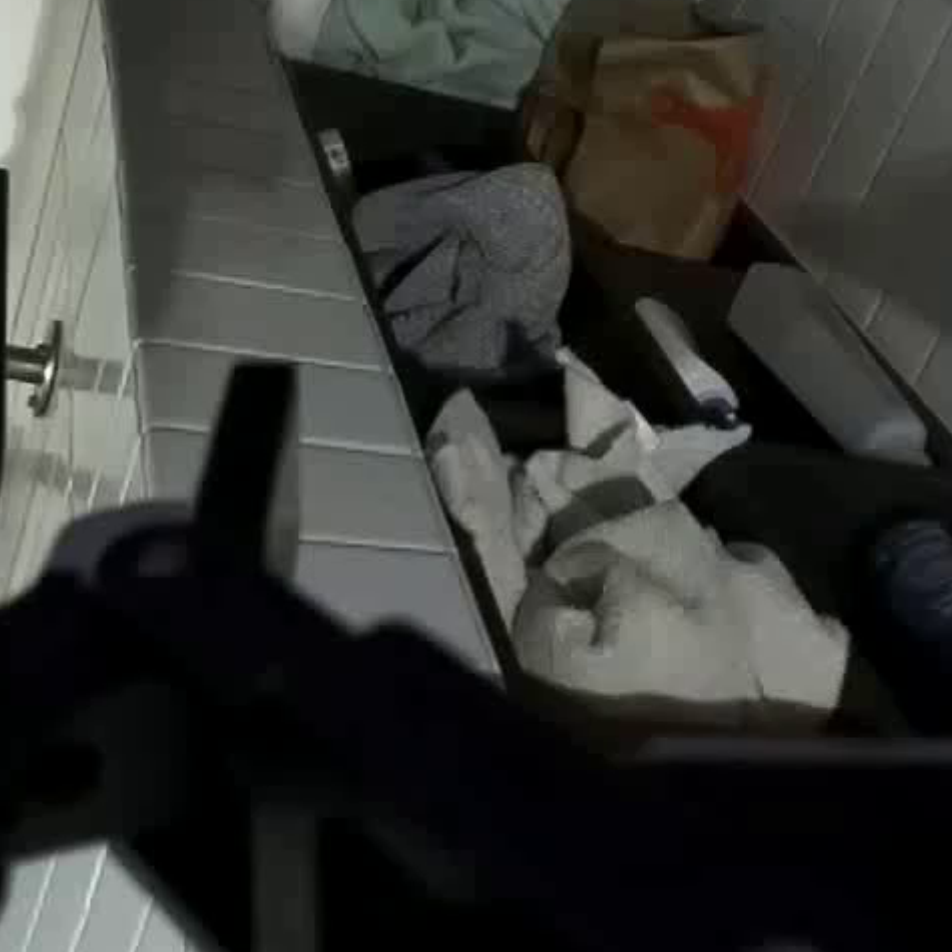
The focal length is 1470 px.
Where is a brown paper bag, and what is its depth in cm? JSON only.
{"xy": [644, 95], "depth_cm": 121.6}
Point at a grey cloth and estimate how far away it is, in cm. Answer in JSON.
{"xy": [457, 229], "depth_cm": 104.6}
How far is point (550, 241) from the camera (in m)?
1.051
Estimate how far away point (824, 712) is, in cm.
74.8
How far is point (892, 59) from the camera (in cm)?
121.0
